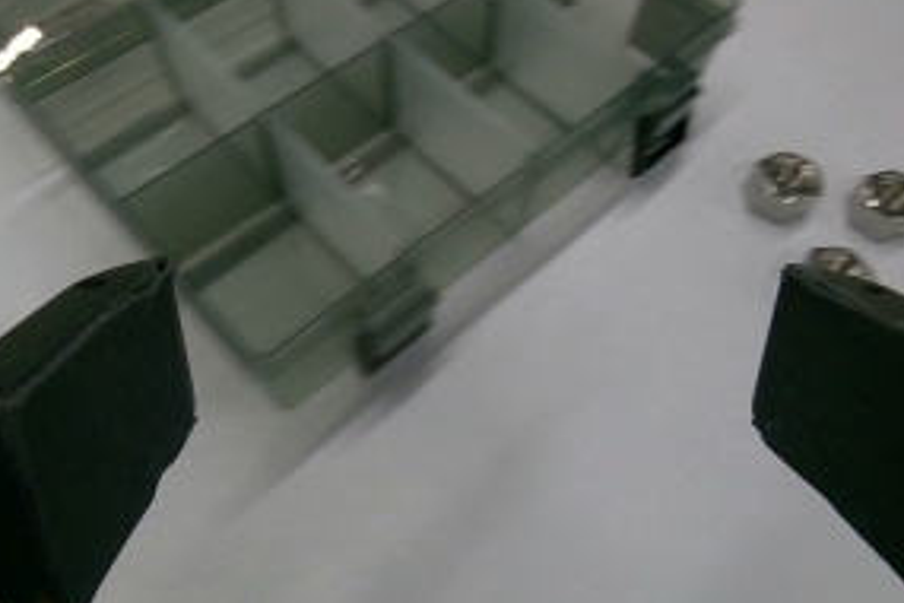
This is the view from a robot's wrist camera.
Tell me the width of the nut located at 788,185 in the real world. 2.4 centimeters
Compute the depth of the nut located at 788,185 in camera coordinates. 22.8 centimeters
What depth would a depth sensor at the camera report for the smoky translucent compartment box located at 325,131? 22.3 centimeters
